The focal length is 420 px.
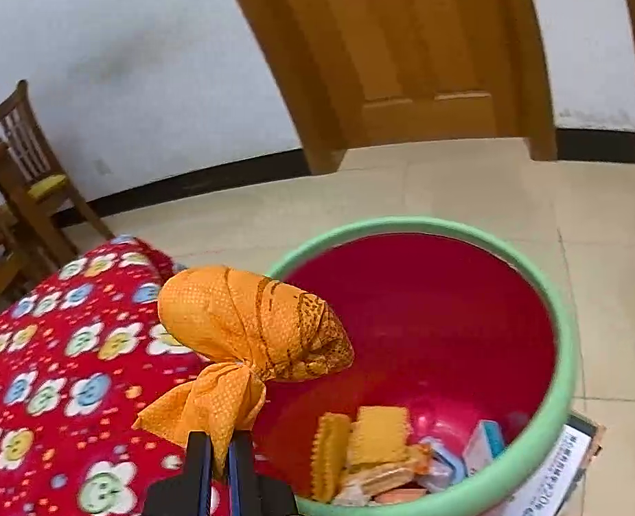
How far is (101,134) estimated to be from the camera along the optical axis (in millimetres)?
1882

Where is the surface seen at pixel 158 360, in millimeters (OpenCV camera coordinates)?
(-101, 65, 253)

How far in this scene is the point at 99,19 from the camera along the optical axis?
1450 mm

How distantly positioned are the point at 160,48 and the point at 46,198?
781 mm

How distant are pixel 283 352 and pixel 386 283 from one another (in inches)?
10.04

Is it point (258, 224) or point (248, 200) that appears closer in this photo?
point (258, 224)

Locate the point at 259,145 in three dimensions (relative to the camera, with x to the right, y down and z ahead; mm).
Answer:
(-228, -478, 1746)

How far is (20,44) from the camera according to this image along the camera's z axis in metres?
1.56

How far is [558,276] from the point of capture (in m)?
0.96

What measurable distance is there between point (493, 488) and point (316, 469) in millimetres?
226

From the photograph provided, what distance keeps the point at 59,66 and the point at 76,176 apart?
70.4 centimetres

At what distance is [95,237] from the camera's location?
2014 millimetres

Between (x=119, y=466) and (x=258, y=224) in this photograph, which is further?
(x=258, y=224)

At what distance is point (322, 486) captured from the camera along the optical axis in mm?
351

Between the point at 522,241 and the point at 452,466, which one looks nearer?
the point at 452,466

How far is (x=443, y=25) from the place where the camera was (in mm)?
1382

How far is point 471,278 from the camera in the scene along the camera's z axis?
0.33 metres

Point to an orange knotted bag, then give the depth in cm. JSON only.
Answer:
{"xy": [253, 329], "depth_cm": 12.3}
